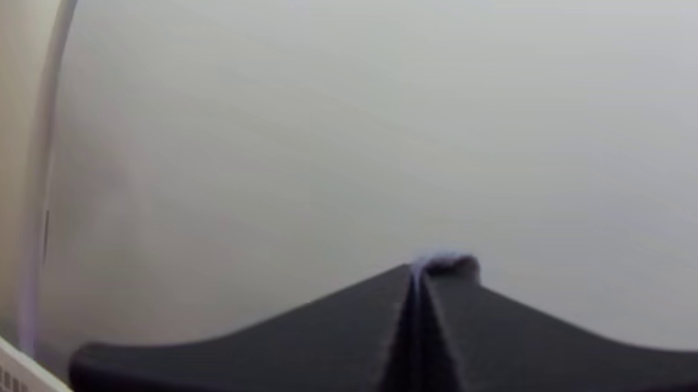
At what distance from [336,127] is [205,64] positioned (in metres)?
0.220

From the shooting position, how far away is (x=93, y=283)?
80.0 centimetres

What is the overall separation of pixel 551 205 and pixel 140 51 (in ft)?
2.141

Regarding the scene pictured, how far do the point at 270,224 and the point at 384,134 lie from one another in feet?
0.687

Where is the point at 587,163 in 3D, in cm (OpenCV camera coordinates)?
(32.0, -4.0, 61.4)

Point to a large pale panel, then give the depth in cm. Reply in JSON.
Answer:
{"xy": [535, 67], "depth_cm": 60.5}

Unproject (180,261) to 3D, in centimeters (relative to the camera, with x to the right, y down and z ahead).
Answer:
(-26.7, 10.7, 75.5)

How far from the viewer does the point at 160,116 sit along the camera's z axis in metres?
0.720

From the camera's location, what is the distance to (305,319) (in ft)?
0.228

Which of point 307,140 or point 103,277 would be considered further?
point 103,277

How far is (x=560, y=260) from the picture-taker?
64.6 centimetres

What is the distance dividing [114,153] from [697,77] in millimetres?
892

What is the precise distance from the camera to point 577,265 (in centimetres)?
64.3

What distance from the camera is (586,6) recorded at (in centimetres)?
57.3

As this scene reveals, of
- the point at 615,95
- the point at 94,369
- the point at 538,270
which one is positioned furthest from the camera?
the point at 538,270

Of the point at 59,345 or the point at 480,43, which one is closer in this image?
the point at 480,43

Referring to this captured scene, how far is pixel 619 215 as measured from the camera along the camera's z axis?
2.026ft

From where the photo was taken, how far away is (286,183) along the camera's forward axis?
699 mm
